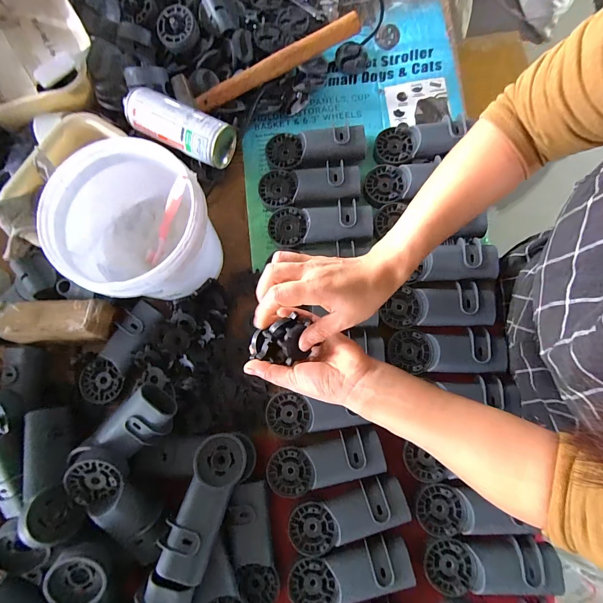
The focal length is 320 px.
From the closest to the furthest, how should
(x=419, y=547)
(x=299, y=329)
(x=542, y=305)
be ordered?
1. (x=542, y=305)
2. (x=299, y=329)
3. (x=419, y=547)

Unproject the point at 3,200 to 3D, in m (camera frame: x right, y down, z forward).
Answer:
(-0.430, -0.145, 0.458)

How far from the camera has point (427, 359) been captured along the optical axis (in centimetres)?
47.1

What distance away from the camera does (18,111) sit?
19.97 inches

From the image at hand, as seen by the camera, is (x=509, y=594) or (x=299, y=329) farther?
(x=509, y=594)

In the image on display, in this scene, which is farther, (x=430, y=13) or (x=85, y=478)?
(x=430, y=13)

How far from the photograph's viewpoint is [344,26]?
0.493 metres

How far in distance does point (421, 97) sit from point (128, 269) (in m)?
0.564

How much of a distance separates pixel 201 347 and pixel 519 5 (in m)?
2.085

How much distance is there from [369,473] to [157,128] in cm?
58.4

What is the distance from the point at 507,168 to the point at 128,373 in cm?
53.7

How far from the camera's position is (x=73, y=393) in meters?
0.466

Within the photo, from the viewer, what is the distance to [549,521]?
0.808 ft

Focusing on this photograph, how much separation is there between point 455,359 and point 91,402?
20.98 inches

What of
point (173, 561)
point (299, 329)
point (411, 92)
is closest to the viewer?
point (299, 329)

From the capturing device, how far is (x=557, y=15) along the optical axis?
1.432m

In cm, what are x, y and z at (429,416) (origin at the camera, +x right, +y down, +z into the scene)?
(11.4, 10.2, 28.2)

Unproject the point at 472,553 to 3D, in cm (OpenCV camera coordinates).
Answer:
(22.3, 32.9, 41.4)

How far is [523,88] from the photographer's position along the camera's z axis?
0.268 m

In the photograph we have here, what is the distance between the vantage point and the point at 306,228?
500 millimetres

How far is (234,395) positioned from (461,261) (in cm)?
39.1

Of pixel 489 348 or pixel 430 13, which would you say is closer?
pixel 489 348

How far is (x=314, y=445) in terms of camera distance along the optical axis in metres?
0.448
